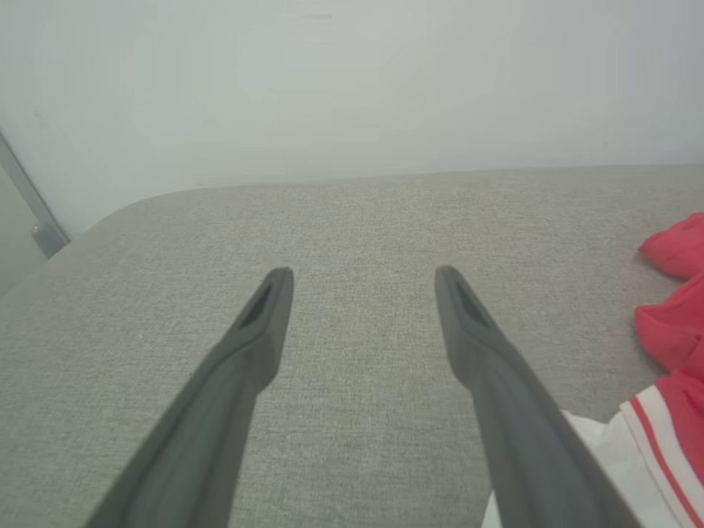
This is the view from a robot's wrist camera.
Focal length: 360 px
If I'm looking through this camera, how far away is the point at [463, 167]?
around 567 millimeters
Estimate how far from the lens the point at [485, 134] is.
around 532 millimeters
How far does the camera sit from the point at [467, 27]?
around 453 millimeters
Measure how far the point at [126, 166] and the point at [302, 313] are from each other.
around 586 millimeters
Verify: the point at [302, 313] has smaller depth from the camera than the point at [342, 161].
yes
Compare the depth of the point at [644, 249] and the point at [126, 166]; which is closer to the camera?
the point at [644, 249]
